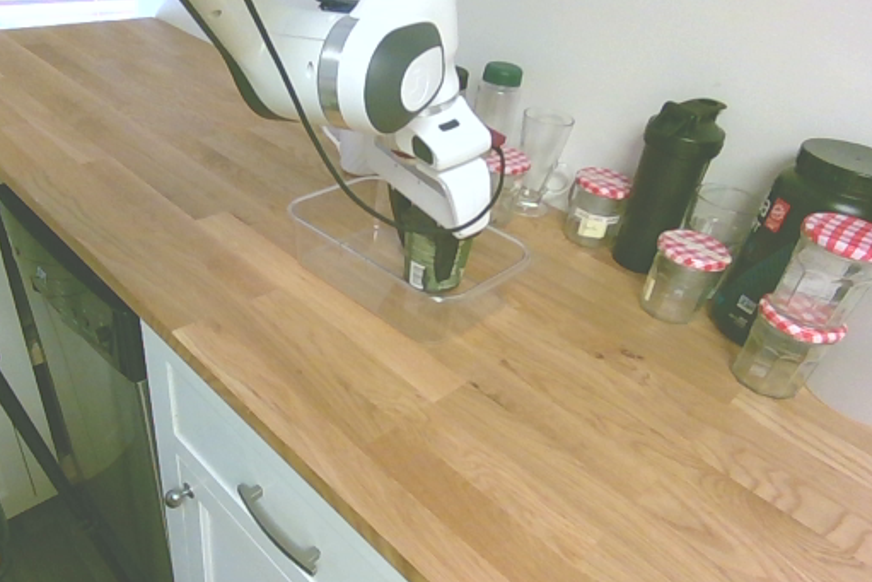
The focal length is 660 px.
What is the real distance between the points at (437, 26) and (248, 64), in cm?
16.5
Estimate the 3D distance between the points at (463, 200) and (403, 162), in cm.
10.9
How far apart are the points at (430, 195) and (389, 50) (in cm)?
19.3
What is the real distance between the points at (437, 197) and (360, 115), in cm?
15.9
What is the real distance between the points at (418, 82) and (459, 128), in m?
0.096
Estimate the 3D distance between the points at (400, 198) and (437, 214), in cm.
9.6
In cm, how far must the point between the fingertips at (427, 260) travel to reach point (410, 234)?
3.9
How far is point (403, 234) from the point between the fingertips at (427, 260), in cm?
4.3
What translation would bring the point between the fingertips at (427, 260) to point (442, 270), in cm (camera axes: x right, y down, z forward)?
1.4, 1.6, -4.1
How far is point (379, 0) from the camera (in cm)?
54.3
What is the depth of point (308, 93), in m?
0.561
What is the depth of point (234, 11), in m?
0.520
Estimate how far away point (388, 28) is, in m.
0.530
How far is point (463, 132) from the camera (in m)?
0.634
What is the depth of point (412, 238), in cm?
82.5
